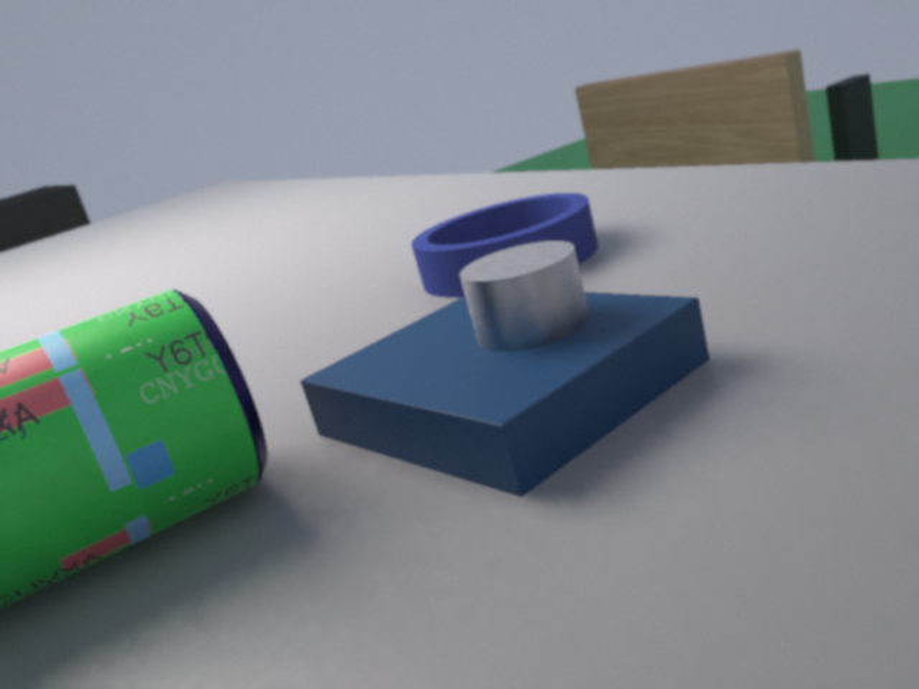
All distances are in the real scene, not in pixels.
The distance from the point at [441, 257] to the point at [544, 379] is 186 mm.
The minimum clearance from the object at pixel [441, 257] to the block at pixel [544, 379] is 61 mm.
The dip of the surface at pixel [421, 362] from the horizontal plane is 0 deg.
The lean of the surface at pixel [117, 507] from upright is 20 deg.
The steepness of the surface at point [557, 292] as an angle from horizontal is 90 deg.
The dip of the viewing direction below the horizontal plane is 18 deg.
